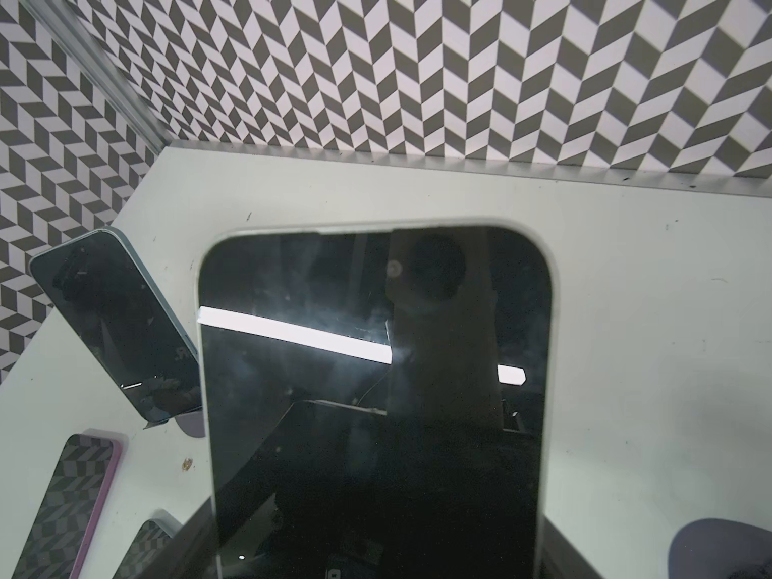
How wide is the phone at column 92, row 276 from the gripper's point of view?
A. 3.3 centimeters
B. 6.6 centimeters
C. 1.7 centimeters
B
